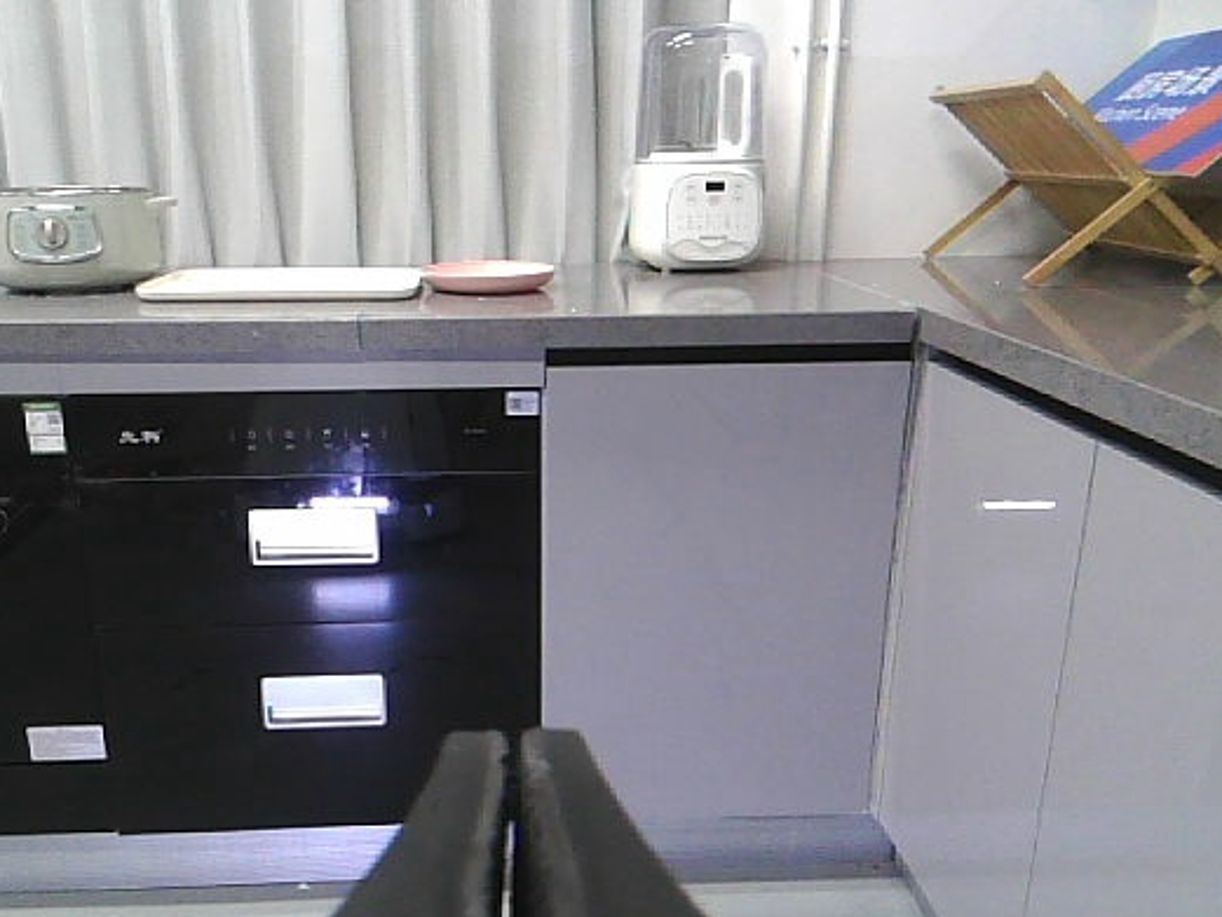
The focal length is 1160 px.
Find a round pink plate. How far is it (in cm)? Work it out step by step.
Pixel: (489, 275)
Opposite edges: (423, 276), (552, 276)
Span in the image = 552 - 423 = 129 px
Actual span: about 18.2 cm
Depth = focal length * actual span / span in the image = 1160 * 18.2 / 129 = 163.7 cm
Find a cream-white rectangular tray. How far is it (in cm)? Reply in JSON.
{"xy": [277, 284], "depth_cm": 166.8}
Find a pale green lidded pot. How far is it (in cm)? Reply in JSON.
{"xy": [59, 235], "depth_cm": 160.3}
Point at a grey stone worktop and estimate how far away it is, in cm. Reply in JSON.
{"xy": [704, 296], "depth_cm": 158.8}
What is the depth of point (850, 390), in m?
1.470
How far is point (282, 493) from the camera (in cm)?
144.2
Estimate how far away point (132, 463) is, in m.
1.421
